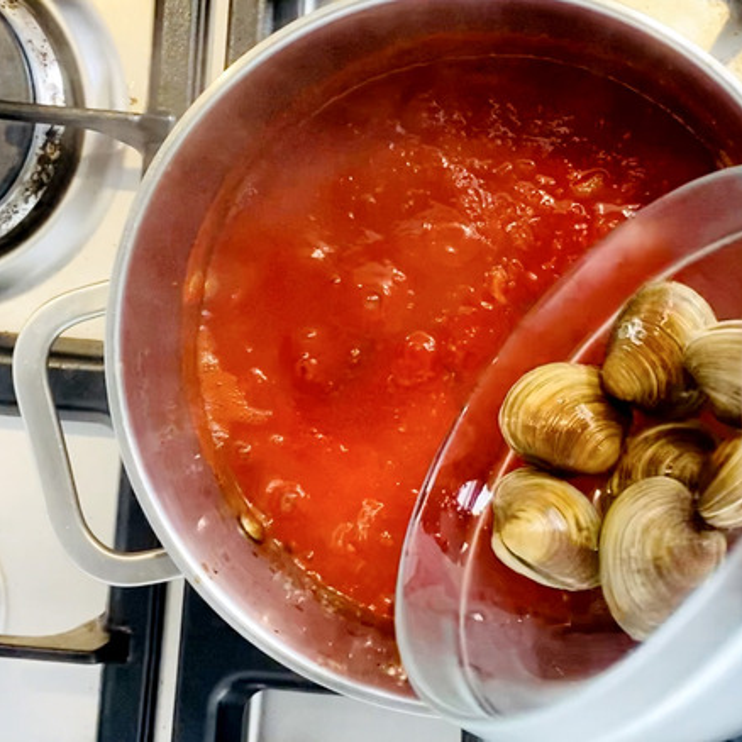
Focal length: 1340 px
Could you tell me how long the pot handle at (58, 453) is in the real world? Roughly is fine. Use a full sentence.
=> Judging from the image, the pot handle at (58, 453) is about 10 centimeters long.
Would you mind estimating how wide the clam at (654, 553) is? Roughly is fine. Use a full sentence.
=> The real width of the clam at (654, 553) is roughly 5 centimeters.
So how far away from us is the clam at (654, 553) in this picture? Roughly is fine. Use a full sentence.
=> The z-distance from the camera to the clam at (654, 553) is 41 centimeters.
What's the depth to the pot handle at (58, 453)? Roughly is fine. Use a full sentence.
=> The range from the camera to the pot handle at (58, 453) is 49 centimeters.
